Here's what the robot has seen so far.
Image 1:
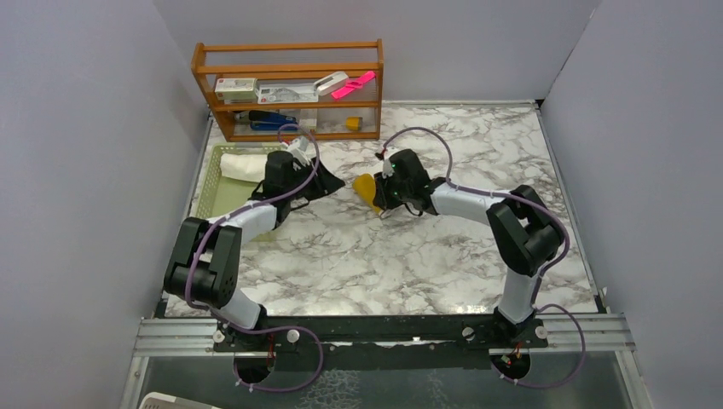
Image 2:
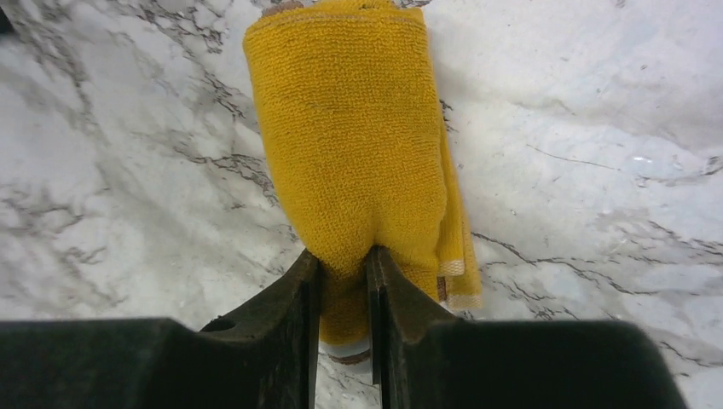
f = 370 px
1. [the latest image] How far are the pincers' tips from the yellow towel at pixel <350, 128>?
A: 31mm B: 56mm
B: 56mm
